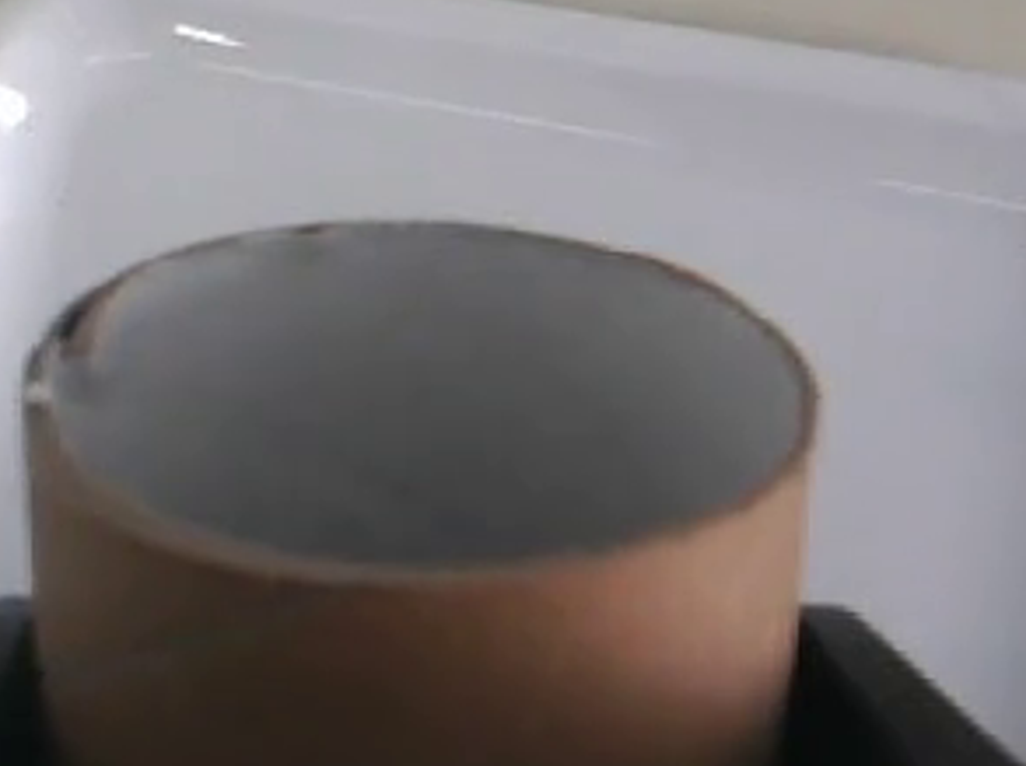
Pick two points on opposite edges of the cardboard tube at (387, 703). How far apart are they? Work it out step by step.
Physical span ≈ 4.1 cm
Endpoints: (50, 703), (782, 703)
Span in pixels = 782 − 50 = 732 px
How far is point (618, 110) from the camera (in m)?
0.25
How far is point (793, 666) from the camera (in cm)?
10.5
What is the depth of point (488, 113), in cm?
25.9
